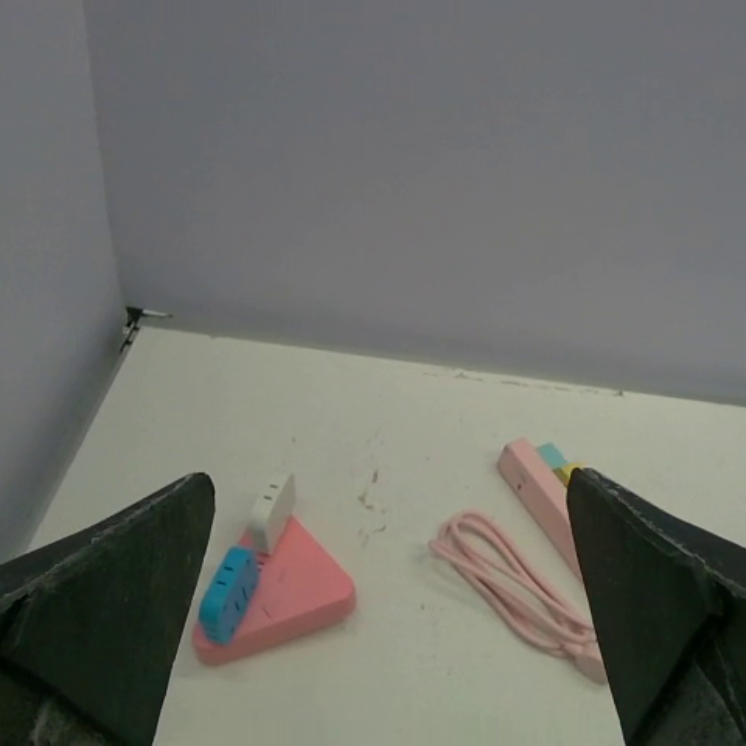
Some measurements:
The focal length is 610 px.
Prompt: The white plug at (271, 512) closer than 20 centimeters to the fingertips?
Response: no

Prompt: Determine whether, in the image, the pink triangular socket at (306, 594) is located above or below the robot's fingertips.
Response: below

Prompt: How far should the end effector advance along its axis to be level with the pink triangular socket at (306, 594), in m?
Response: 0.123 meters

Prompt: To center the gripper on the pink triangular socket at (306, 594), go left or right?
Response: left

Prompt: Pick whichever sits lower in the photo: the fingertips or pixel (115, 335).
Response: the fingertips

